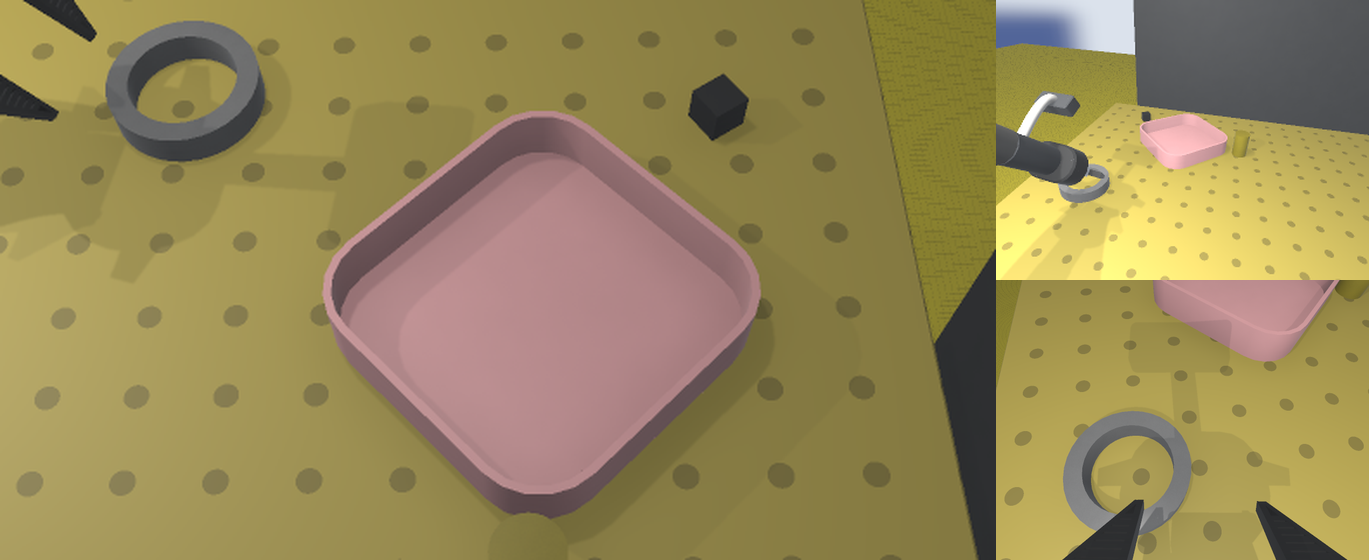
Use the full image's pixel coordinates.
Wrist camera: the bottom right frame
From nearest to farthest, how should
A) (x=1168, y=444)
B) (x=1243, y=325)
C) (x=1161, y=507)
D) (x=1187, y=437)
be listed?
(x=1161, y=507) → (x=1168, y=444) → (x=1187, y=437) → (x=1243, y=325)

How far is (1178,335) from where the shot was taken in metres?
0.300

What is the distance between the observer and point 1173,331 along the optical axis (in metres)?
0.303

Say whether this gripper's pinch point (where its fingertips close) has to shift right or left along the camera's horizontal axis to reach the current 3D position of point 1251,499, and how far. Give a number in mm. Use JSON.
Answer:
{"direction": "right", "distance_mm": 53}

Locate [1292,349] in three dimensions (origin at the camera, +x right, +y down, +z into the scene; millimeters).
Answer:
(142, -91, 297)

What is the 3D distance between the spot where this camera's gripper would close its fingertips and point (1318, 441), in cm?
17.4

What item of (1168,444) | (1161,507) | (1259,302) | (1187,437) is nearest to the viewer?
(1161,507)

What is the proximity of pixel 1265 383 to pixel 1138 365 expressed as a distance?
15.1 centimetres

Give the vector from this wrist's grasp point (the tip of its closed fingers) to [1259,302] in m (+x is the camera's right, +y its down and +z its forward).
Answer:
(0.100, -0.215, 0.206)

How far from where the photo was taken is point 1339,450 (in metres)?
0.235

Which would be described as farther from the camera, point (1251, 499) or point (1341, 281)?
point (1341, 281)

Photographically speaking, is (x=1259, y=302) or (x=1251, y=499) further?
(x=1259, y=302)

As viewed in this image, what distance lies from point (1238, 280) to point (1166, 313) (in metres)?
0.133

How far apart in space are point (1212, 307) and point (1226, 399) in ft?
0.352

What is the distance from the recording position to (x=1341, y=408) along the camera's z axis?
25.9 cm

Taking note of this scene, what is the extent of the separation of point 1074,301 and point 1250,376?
0.261m

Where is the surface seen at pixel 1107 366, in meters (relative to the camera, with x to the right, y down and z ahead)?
(-0.087, -0.063, 0.272)

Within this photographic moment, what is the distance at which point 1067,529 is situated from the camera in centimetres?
19.2

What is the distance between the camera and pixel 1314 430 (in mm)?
244

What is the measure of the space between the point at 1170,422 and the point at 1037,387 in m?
0.153

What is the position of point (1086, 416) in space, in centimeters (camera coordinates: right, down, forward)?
(-10.0, -0.4, 24.1)

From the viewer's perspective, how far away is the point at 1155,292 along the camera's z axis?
1.024ft

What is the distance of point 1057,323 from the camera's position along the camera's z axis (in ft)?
0.984

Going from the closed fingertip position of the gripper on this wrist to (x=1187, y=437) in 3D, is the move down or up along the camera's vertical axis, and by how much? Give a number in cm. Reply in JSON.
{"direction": "up", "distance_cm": 2.9}

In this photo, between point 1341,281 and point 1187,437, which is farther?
point 1341,281

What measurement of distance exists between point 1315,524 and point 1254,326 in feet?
0.667

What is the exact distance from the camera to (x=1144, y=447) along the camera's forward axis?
0.228m
